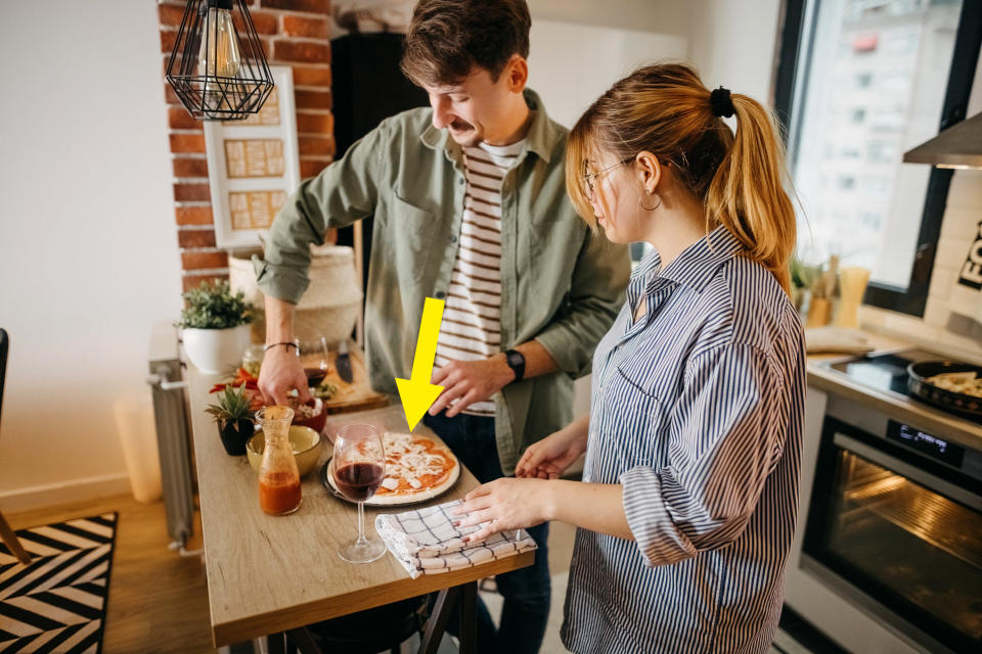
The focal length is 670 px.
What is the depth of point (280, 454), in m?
1.139
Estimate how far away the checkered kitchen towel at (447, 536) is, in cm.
105.5
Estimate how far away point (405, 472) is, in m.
1.296
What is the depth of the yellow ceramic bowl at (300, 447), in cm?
128.2
